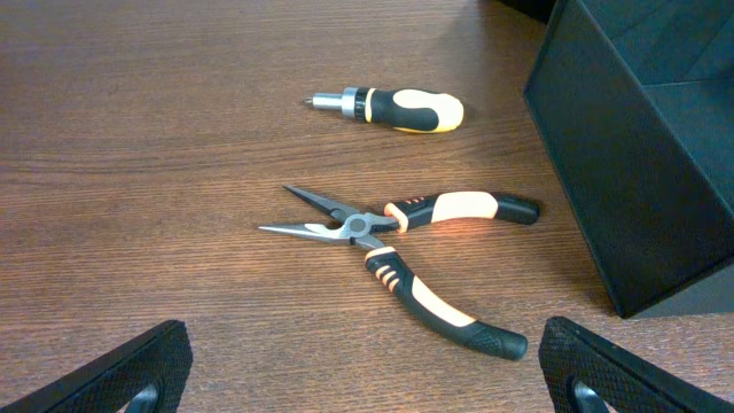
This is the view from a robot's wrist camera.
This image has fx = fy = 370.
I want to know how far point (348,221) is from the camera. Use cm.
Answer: 21.8 cm.
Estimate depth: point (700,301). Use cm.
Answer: 17.5 cm.
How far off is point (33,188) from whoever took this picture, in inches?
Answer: 10.1 in.
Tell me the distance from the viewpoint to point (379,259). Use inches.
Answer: 8.0 in.
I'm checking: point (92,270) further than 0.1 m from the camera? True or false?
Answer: True.
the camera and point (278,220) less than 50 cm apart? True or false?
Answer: True.
